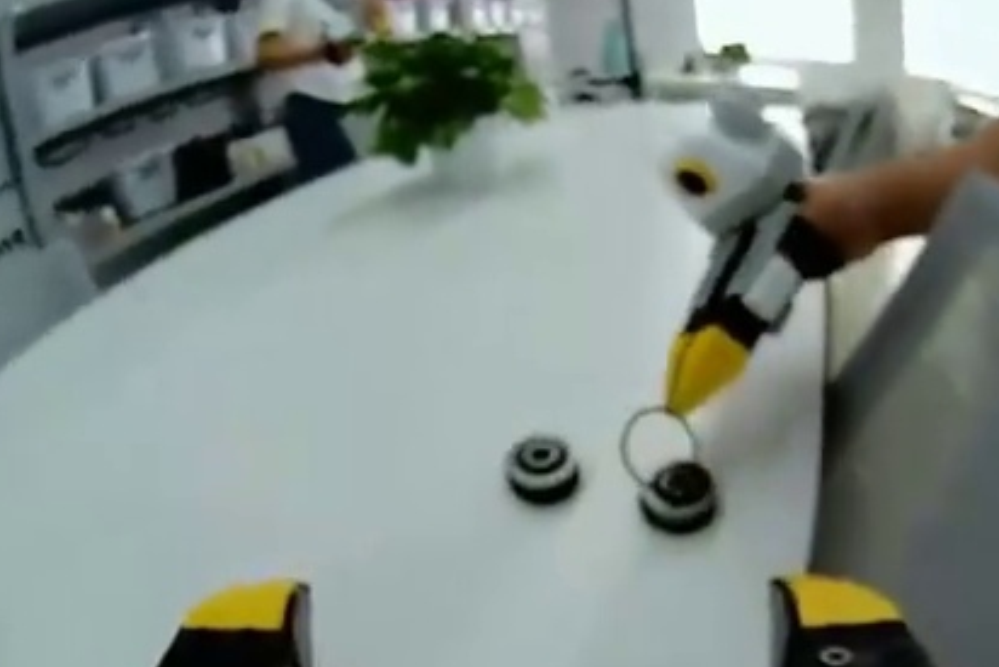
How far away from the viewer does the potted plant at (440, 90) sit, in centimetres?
Approximately 77.2 centimetres.

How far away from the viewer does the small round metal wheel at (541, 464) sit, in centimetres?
Approximately 28.3 centimetres.

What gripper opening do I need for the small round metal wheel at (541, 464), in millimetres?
The small round metal wheel at (541, 464): about 40 millimetres.

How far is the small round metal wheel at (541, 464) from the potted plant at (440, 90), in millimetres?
Best guess: 707 millimetres.

